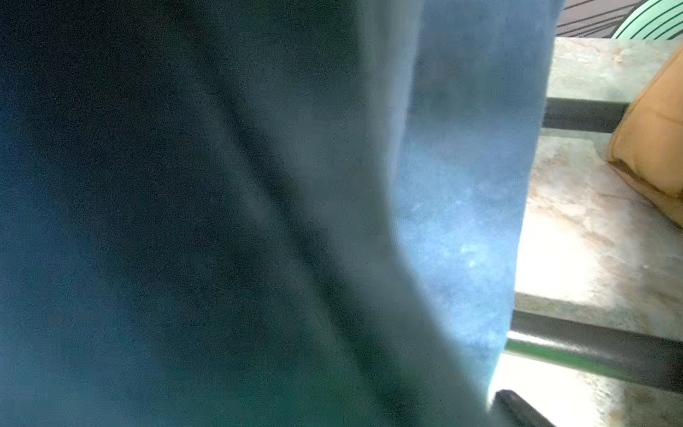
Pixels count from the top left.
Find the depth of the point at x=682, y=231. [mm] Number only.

194

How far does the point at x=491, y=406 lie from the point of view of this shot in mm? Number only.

90

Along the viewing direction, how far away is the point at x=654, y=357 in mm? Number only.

146

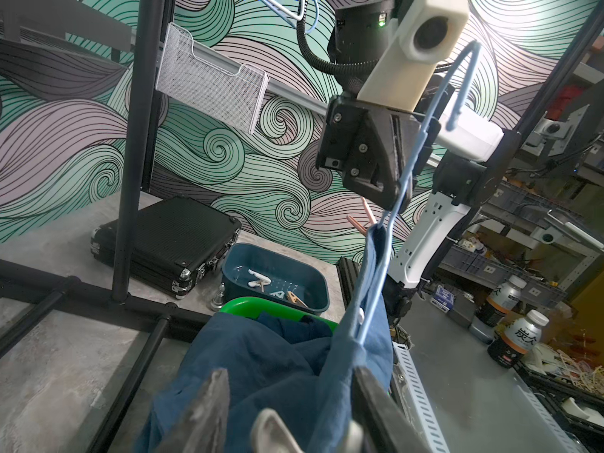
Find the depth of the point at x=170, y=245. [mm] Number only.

509

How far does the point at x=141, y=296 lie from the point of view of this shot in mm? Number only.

456

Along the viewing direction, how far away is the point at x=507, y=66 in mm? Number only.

735

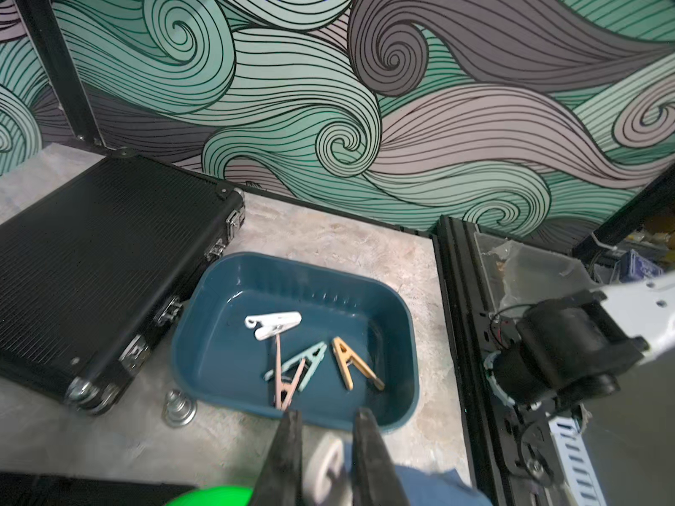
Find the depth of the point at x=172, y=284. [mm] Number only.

303

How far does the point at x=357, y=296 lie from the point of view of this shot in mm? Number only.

374

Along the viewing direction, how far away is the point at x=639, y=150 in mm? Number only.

479

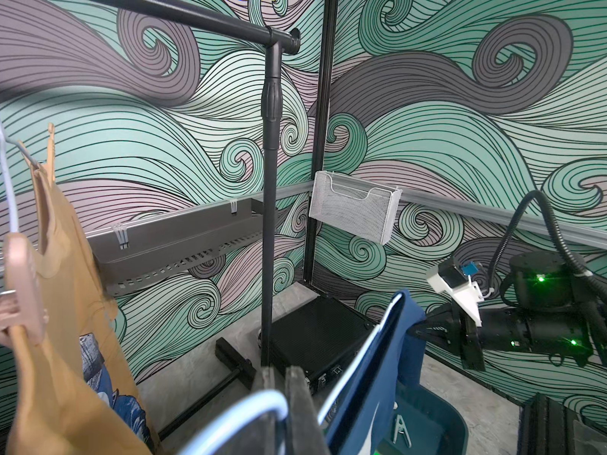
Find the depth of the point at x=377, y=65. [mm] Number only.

752

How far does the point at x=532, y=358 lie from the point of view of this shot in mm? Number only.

707

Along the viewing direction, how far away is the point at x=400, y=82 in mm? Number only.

730

